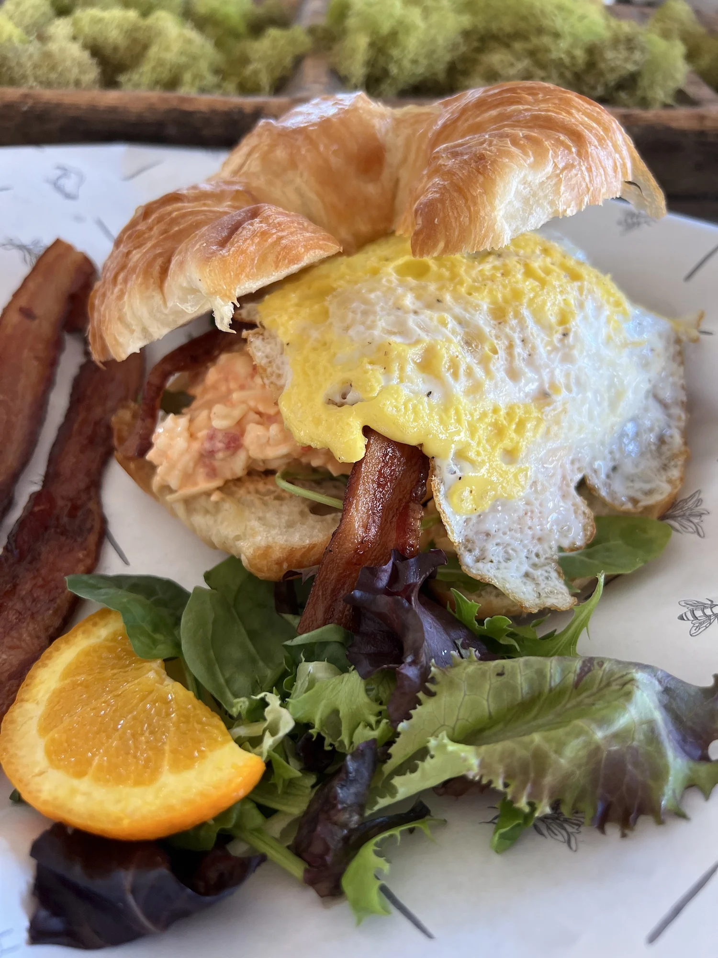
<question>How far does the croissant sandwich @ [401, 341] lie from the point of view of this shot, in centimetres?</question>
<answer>24.6 centimetres.</answer>
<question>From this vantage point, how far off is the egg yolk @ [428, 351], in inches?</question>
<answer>9.7 inches.</answer>
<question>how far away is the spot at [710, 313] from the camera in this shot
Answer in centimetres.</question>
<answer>30.8 centimetres.</answer>
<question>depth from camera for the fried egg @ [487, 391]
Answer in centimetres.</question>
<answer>24.8 centimetres.</answer>
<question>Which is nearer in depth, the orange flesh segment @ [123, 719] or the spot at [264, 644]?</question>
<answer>The orange flesh segment @ [123, 719].</answer>
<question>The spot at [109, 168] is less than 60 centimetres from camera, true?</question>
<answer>Yes.</answer>
